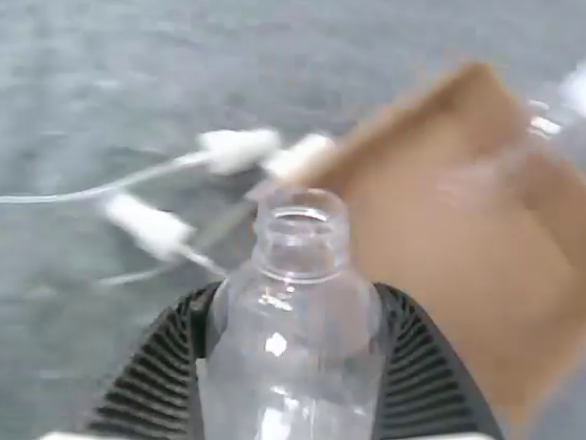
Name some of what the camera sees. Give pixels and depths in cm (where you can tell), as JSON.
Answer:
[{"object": "box", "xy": [476, 211], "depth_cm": 31.2}, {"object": "clear bottle", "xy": [289, 380]}]

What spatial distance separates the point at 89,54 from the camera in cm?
30.4

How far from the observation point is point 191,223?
27.9 centimetres

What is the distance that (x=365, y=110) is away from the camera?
327 mm

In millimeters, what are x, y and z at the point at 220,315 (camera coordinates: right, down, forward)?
(-18, 24, 118)

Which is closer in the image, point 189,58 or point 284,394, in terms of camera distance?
point 284,394

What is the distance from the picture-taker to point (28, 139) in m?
0.28

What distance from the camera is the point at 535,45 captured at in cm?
38.0

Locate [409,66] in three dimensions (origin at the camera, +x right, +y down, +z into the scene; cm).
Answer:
(8.6, -11.3, 34.7)

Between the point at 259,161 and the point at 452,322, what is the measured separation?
155mm

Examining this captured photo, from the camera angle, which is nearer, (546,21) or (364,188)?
(364,188)

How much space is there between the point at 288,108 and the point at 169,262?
0.13 meters

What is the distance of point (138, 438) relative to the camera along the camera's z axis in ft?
0.27

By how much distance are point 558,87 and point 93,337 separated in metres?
0.38

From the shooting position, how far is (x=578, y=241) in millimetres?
287

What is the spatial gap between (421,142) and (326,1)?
131 millimetres

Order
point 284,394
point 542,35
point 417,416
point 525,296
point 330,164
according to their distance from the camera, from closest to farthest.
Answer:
point 417,416 → point 284,394 → point 330,164 → point 525,296 → point 542,35

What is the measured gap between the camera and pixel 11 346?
24.4 cm
